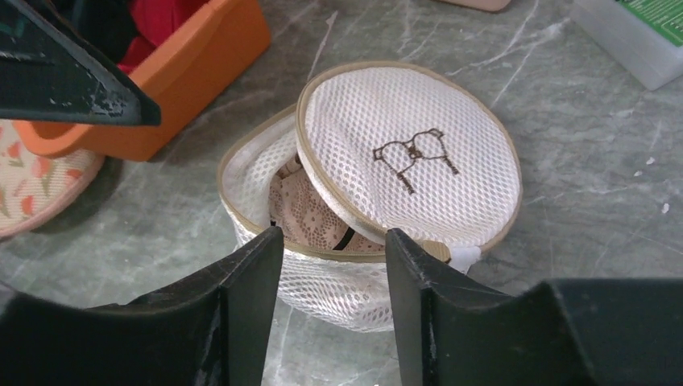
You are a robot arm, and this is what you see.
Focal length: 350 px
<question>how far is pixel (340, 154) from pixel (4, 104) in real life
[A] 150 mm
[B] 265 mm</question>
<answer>A</answer>
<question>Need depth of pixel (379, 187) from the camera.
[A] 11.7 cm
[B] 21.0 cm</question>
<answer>B</answer>
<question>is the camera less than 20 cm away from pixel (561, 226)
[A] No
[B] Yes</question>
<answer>A</answer>
